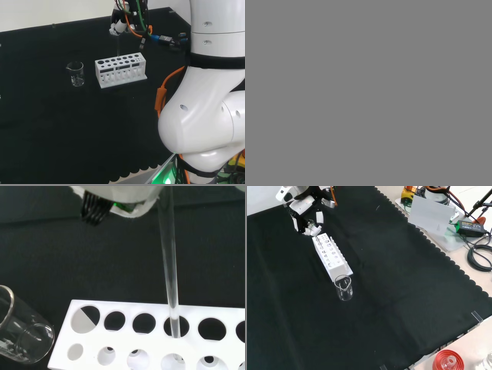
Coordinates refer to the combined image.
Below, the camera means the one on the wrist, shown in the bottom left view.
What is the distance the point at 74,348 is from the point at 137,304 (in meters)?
0.072

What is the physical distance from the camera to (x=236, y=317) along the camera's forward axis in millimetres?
194

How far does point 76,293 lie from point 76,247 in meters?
0.102

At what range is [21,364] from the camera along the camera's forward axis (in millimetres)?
324

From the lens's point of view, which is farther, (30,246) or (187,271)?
(30,246)

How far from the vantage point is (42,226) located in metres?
0.500

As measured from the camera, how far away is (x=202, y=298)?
0.314 m

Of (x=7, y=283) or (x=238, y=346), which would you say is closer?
(x=238, y=346)

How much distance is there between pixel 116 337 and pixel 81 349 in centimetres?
4.0

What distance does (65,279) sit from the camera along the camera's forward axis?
1.303 feet

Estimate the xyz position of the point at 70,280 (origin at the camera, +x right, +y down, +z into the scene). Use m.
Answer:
(-0.088, 0.003, 0.393)

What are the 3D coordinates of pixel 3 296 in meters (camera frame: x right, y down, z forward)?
(-0.148, 0.023, 0.289)

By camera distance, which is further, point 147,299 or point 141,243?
point 141,243

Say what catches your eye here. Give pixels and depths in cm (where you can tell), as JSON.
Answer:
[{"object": "rod", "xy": [170, 274]}, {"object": "rack", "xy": [114, 339], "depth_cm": 21.0}]

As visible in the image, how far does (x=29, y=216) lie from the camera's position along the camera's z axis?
53.7 cm

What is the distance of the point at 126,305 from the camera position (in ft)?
0.739

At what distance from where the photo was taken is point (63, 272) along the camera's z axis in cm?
40.7

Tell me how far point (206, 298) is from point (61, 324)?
209 millimetres
